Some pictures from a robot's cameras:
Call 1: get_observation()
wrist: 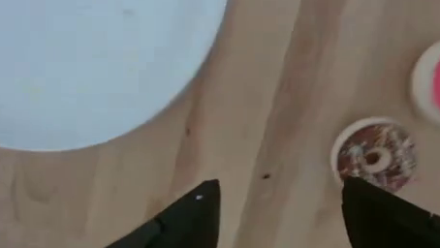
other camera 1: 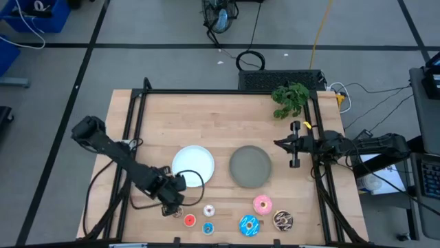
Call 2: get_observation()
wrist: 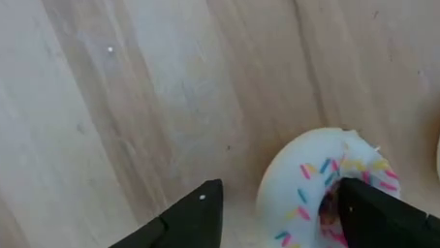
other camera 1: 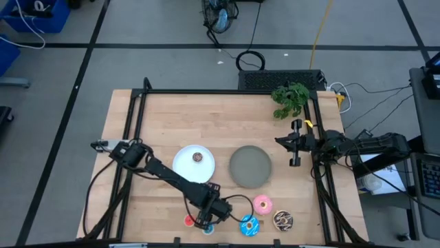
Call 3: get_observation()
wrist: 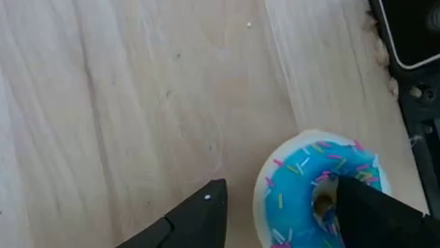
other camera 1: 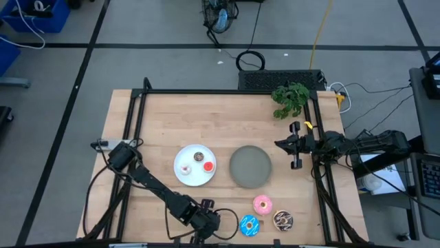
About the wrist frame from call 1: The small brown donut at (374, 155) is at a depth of 193 millimetres.
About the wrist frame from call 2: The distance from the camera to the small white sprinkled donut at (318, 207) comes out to 95 millimetres.
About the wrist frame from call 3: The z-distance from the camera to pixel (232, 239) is 108 millimetres.
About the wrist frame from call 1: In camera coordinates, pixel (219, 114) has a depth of 193 millimetres.
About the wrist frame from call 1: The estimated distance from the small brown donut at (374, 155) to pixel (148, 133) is 143 millimetres.
